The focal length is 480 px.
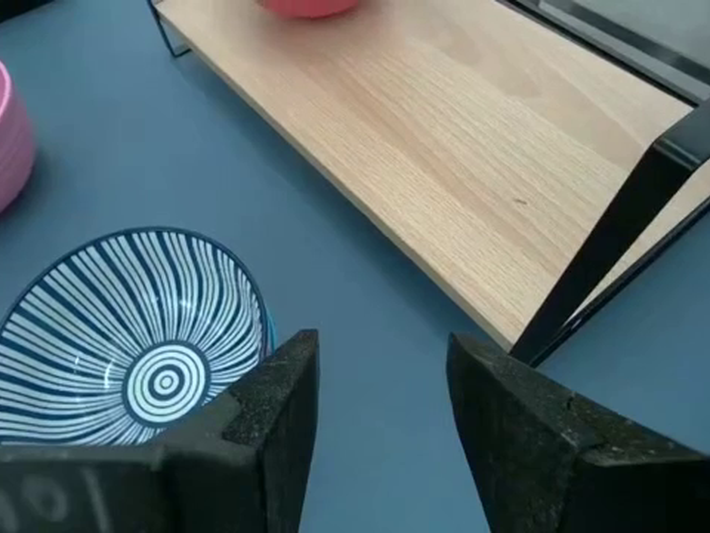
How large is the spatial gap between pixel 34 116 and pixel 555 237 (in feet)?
1.452

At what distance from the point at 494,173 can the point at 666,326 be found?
5.22 inches

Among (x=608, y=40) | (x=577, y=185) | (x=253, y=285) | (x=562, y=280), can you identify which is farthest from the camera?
(x=608, y=40)

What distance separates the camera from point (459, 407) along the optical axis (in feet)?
0.314

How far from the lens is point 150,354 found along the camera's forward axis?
246mm

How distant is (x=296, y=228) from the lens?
333mm

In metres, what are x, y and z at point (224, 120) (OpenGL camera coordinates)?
(-0.110, 0.122, -0.397)

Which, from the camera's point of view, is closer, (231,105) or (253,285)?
(253,285)

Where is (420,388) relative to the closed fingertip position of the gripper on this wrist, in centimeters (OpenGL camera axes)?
(3.0, -4.9, -16.0)

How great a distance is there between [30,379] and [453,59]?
0.324 meters

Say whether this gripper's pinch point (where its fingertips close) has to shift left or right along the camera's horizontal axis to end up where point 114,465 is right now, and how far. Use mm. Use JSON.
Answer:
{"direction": "left", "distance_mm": 25}

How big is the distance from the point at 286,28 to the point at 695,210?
0.309 meters

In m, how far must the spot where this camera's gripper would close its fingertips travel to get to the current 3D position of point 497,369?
0.031

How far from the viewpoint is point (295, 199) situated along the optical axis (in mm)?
347

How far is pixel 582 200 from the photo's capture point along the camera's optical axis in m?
0.272

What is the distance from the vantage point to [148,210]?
35.0 centimetres

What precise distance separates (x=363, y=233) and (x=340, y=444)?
13.9 cm

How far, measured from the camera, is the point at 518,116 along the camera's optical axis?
1.021 ft

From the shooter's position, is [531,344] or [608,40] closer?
[531,344]

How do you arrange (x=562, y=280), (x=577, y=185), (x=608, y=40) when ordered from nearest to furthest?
(x=562, y=280)
(x=577, y=185)
(x=608, y=40)

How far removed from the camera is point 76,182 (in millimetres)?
371

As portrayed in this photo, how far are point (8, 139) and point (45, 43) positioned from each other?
244 millimetres

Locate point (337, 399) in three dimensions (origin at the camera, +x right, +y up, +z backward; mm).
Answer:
(-10, -74, -268)

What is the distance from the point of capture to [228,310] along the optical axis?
24.4 cm

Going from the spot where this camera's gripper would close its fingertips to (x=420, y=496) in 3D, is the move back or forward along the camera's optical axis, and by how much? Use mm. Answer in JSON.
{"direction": "forward", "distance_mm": 130}

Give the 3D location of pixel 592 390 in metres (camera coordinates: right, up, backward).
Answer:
(0.129, -0.067, -0.264)

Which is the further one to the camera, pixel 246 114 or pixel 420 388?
pixel 246 114
